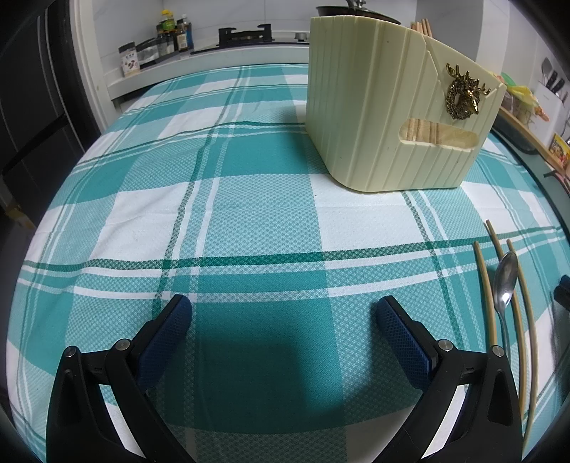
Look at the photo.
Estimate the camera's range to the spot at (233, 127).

Somewhere near 21.9cm.

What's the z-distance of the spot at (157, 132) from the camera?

That's 23.0cm.

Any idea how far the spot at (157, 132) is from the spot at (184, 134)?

5.5cm or so.

